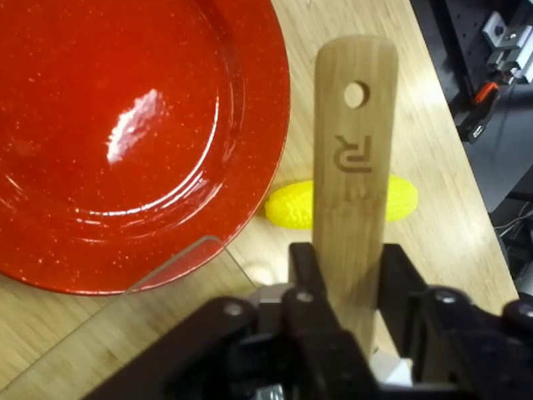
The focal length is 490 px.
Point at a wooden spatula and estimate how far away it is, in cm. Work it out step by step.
Position in the image: (353, 148)
Edges: (314, 193), (386, 197)
Apparent size = sqrt((386 - 314)^2 + (197 - 193)^2) = 72 px
True size: about 2.3 cm
Depth = focal length * true size / apparent size = 490 * 2.3 / 72 = 15.7 cm
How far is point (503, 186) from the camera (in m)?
0.770
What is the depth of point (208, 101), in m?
0.362
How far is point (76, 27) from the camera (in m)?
0.306
